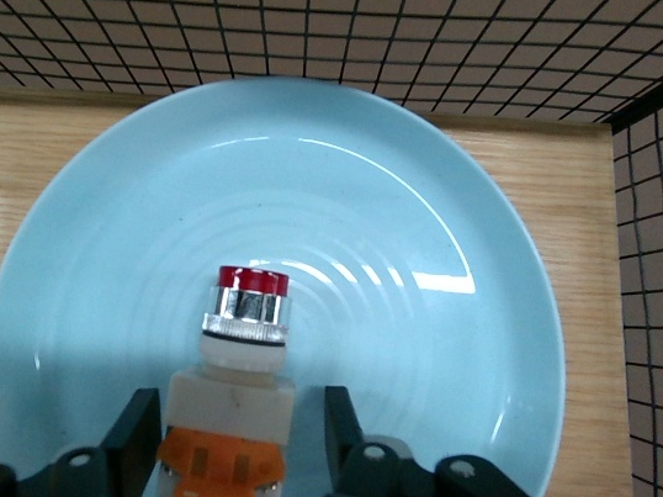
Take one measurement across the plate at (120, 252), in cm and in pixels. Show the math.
Physical size ≈ 18.1 cm
Opposite edges: (8, 251), (562, 346)
Size in pixels = √((562 − 8)² + (346 − 251)²) = 562 px
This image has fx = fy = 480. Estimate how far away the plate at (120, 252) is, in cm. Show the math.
Depth = focal length × physical size ÷ size in pixels = 480 × 18.1 ÷ 562 = 15.5 cm
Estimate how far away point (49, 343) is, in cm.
16.3
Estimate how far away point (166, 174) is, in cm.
17.4
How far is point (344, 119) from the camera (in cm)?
17.1
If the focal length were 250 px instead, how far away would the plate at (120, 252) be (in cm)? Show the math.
Depth = focal length × physical size ÷ size in pixels = 250 × 18.1 ÷ 562 = 8.1 cm
